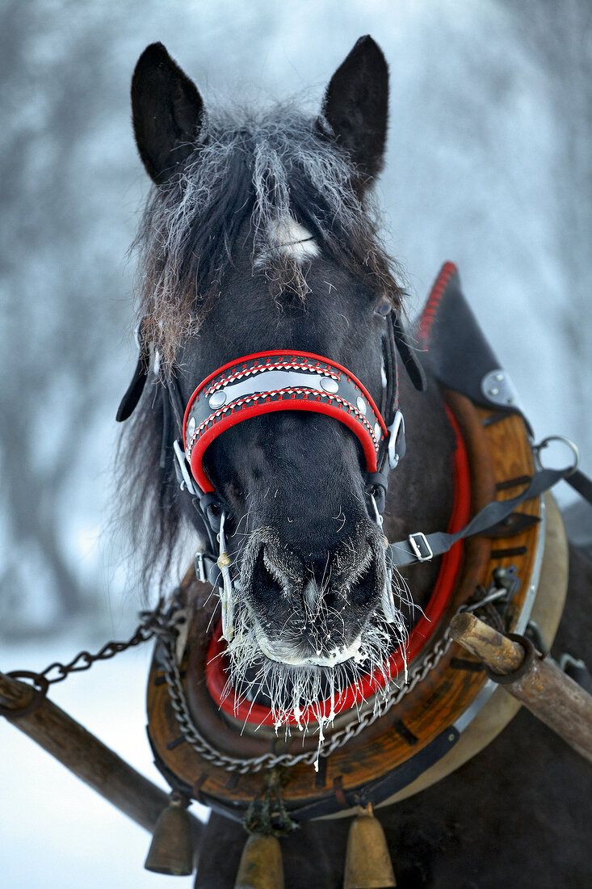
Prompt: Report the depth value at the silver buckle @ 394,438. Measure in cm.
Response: I'd estimate 105.5 centimeters.

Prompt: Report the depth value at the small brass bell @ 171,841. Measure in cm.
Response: I'd estimate 120.2 centimeters.

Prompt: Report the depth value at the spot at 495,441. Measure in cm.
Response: I'd estimate 128.2 centimeters.

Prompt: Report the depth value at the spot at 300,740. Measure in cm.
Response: I'd estimate 113.6 centimeters.

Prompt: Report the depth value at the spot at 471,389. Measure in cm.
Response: I'd estimate 133.0 centimeters.

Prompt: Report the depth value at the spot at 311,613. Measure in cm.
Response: I'd estimate 86.3 centimeters.

